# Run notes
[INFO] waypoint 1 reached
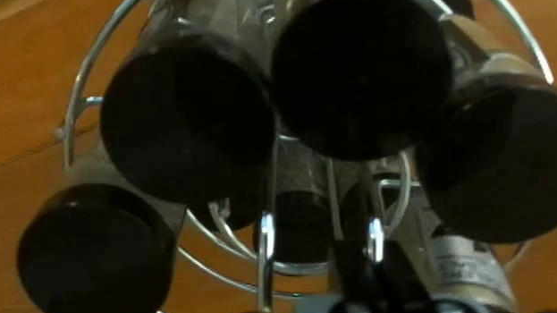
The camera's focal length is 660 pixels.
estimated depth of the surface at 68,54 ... 39.2 cm
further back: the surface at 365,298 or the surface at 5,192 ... the surface at 5,192
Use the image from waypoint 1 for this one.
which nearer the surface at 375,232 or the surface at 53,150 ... the surface at 375,232
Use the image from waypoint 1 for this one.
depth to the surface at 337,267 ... 15.4 cm
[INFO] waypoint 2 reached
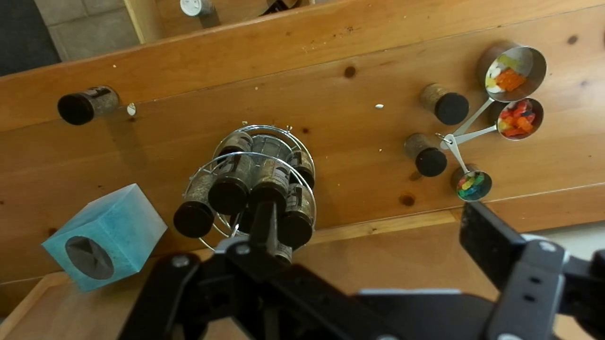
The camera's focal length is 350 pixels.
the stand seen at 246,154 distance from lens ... 45.3 cm
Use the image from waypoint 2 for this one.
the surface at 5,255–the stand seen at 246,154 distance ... 62.8 cm
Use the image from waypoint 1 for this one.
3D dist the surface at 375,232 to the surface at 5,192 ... 33.8 cm
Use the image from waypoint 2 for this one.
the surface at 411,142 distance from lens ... 57.5 cm
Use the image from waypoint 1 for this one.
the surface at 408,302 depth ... 13.2 cm
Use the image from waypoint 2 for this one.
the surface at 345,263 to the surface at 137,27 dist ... 57.3 cm
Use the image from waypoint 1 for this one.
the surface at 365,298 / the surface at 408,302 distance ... 0.9 cm
